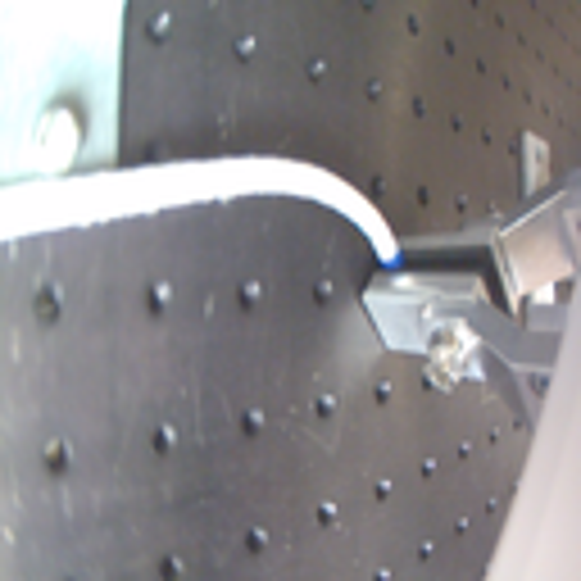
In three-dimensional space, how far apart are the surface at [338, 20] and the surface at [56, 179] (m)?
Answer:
0.094 m
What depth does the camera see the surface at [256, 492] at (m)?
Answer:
0.121 m
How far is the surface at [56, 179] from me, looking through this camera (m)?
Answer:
0.092 m
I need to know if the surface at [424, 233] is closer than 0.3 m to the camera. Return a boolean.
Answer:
True
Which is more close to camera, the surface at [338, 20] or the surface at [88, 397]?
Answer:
The surface at [88, 397]
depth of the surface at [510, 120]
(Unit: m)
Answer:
0.210 m
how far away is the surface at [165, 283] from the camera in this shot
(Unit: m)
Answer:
0.107 m
